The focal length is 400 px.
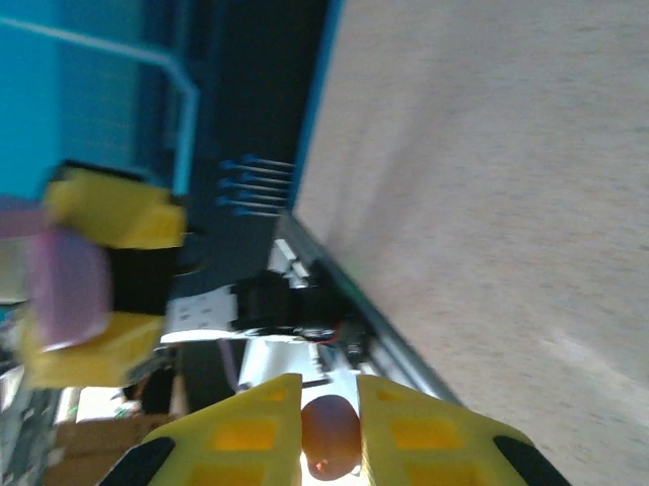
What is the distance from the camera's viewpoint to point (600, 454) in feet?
0.838

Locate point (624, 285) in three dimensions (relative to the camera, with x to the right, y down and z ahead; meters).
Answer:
(0.190, 0.024, 0.250)

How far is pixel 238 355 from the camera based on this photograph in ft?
3.267

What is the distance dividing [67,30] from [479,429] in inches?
29.78

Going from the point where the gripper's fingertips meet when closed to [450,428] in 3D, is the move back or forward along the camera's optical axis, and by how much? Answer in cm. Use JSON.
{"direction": "back", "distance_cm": 2.4}

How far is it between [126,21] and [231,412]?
723 millimetres

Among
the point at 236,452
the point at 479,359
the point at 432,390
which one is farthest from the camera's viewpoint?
the point at 432,390

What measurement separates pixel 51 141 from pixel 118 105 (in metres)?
0.121

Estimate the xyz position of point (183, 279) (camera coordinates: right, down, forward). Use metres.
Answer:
(-0.299, 0.069, 0.830)

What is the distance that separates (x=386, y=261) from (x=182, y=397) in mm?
2036

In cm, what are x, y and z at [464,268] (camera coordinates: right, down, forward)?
(13.0, 2.0, 37.2)

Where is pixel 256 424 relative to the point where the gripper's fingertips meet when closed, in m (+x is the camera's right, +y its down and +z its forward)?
(-0.014, -0.003, -0.023)

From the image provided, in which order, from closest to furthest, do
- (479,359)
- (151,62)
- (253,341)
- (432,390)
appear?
(479,359), (432,390), (151,62), (253,341)

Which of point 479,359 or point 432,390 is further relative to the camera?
point 432,390

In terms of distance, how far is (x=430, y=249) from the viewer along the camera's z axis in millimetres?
417

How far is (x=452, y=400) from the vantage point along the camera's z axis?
1.226 ft

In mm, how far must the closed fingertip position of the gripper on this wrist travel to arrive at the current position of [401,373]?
380

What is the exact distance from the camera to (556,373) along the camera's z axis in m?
0.286

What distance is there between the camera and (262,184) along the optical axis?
805 mm

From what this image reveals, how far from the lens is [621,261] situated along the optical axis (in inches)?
9.95

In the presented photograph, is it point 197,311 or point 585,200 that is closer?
point 585,200

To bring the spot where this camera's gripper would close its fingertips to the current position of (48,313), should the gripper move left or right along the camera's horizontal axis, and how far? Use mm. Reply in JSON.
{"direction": "left", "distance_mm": 90}

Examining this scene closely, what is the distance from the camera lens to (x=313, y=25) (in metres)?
0.713

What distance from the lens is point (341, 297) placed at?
1.862ft

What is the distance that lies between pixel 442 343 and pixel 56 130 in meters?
0.669

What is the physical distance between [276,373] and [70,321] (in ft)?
2.372

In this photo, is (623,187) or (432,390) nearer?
(623,187)
